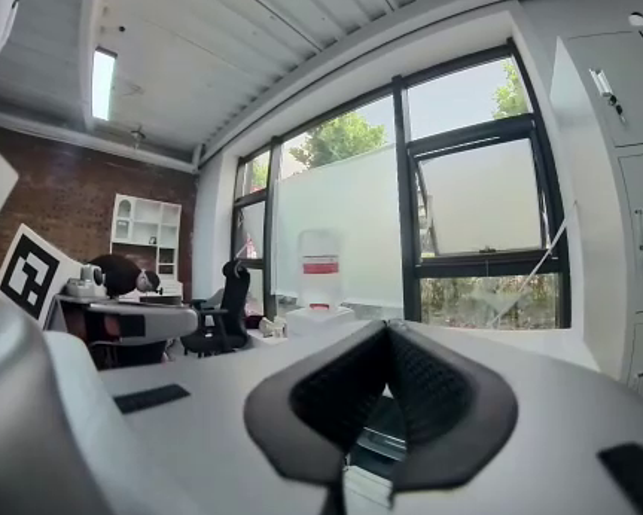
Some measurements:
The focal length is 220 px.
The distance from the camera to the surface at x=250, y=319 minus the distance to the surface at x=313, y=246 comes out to 4 ft.
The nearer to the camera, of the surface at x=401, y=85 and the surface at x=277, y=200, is the surface at x=401, y=85.
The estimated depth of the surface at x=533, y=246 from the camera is 3 ft.
